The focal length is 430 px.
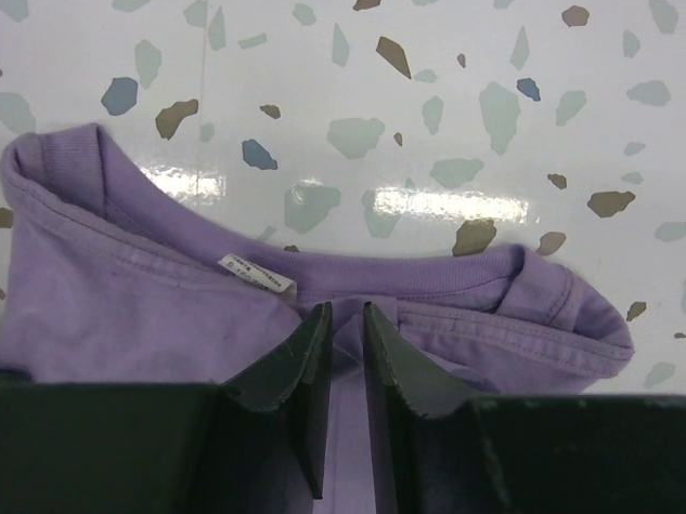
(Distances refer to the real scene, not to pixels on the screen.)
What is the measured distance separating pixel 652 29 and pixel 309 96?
0.445 feet

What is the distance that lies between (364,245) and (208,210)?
0.063 meters

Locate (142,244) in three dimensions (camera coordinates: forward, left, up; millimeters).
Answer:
(168, 79, 5)

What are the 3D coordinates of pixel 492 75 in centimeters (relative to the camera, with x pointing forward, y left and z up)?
(16.4, -5.8, 7.1)

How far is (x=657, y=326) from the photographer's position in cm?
17.7

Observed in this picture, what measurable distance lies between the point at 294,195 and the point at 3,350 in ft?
0.440

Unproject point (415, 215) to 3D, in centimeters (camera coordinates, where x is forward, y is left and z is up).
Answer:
(17.1, -2.9, 1.6)

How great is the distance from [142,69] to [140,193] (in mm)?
47

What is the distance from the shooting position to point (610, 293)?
17.5 centimetres

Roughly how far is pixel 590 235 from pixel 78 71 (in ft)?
0.694

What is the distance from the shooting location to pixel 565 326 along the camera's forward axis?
0.550 feet

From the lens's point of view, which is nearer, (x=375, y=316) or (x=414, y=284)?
(x=375, y=316)

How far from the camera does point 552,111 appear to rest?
0.546 ft

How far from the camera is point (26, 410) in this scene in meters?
0.033

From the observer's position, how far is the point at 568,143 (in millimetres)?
168

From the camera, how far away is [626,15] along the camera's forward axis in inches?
6.39

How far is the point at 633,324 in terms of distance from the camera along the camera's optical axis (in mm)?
177

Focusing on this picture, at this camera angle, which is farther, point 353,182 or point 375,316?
point 353,182

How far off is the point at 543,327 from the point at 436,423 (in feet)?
0.471

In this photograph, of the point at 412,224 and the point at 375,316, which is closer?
the point at 375,316

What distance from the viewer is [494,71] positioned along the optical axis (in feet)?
0.539
